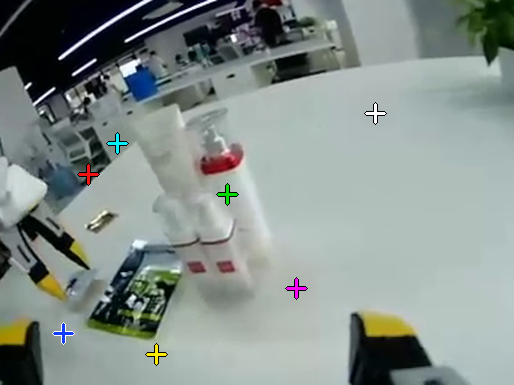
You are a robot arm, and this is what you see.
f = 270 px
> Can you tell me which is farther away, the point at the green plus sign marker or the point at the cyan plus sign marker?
the point at the cyan plus sign marker
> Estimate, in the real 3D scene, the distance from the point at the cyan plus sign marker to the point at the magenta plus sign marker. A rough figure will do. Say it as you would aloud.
two hundred ninety-eight centimetres
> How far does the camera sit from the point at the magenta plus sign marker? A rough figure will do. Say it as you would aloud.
twenty-five centimetres
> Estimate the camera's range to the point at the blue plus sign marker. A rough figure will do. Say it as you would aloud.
twenty-five centimetres
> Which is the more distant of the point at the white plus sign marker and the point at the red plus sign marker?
the point at the red plus sign marker
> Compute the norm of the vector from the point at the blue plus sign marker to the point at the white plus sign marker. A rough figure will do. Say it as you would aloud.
seventy centimetres
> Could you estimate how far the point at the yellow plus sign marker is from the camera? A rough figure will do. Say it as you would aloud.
twenty-two centimetres
